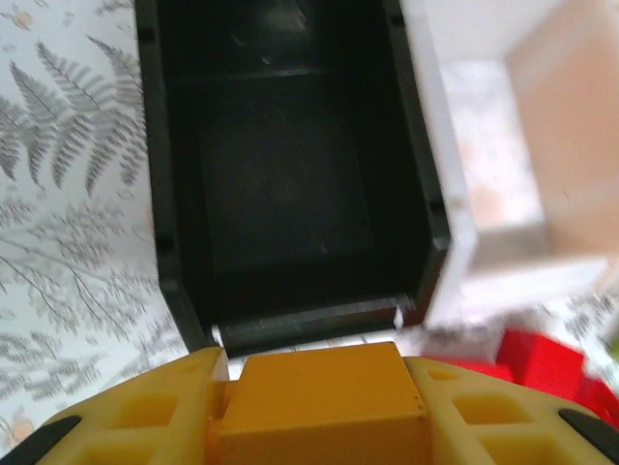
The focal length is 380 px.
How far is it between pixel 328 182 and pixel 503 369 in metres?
0.145

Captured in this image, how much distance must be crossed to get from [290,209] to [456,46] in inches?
5.93

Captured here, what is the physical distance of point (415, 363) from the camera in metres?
0.083

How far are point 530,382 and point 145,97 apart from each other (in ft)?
0.775

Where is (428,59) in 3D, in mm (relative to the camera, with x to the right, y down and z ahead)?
(53, -80, 172)

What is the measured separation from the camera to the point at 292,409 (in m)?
0.067

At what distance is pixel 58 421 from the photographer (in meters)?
0.062

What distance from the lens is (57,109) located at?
22.5 cm

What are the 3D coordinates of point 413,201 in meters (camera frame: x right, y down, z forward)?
(0.046, -0.015, 0.171)

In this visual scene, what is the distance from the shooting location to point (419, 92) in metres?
0.169

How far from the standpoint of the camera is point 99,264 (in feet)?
0.704

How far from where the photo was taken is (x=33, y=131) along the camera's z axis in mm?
222

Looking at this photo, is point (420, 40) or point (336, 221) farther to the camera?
point (336, 221)

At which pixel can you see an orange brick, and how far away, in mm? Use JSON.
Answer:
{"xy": [324, 387], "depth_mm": 73}

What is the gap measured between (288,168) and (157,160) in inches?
3.84

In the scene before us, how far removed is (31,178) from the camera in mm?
217

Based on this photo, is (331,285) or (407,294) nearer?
(407,294)

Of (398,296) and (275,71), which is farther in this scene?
(275,71)
